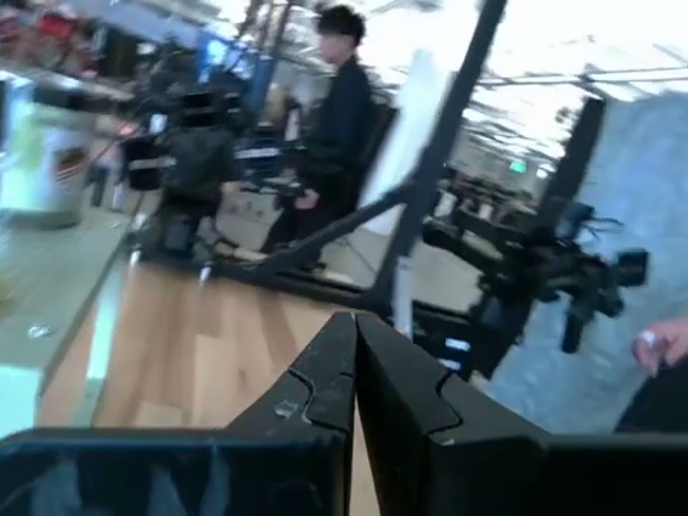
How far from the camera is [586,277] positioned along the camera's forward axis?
835mm

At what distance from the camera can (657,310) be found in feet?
7.16

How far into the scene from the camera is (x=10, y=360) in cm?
16.3

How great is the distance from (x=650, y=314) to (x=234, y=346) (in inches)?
88.76

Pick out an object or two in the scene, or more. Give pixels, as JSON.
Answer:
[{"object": "person", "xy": [344, 101]}]

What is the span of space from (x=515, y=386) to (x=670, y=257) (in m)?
1.04

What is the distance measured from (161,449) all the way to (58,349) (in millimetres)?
181

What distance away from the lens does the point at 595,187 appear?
267.4cm

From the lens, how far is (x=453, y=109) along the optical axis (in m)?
0.76

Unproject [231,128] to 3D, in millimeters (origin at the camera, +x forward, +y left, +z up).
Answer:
(554, 137, 157)

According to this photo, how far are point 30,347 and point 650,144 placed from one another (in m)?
2.91

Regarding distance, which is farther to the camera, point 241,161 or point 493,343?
point 493,343

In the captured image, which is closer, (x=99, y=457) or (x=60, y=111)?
(x=99, y=457)

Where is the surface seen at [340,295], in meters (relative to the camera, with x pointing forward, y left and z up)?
(0.816, 0.008, -0.066)

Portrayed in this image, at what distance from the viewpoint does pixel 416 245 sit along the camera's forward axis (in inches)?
32.93

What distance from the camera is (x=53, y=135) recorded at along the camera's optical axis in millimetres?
269

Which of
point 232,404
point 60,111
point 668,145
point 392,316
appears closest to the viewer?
point 60,111

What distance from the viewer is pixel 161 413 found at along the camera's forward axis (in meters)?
0.39
